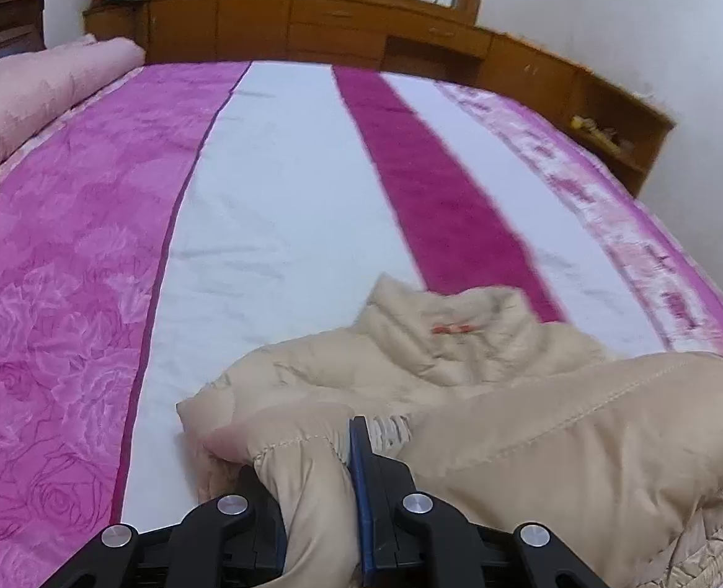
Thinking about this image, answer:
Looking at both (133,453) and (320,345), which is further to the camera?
(320,345)

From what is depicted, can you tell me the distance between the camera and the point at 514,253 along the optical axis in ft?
1.641

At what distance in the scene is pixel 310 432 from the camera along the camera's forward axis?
0.105 meters

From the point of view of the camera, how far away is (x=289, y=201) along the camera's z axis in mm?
487

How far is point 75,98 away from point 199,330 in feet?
3.065

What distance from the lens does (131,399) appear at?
26.0 cm

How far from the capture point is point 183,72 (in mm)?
1036

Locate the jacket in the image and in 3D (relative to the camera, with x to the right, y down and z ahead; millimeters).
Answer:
[450, 360], at (77, 55, 321)

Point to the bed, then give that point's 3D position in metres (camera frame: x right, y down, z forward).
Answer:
(288,180), at (-0.101, -0.166, 0.530)

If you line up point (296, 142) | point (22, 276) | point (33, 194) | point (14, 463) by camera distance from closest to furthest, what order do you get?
1. point (14, 463)
2. point (22, 276)
3. point (33, 194)
4. point (296, 142)

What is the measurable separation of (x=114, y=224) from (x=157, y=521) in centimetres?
36.7

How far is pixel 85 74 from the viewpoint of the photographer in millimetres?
736

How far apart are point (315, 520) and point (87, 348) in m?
0.314

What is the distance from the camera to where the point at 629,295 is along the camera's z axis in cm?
49.8

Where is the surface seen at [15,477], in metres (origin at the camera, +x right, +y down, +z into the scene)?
(-0.266, 0.134, 0.179)

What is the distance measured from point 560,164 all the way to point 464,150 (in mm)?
335

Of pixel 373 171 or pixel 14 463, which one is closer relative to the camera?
pixel 14 463

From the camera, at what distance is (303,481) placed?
0.087 m

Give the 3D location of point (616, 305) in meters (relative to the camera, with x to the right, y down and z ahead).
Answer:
(0.372, 0.005, 0.469)
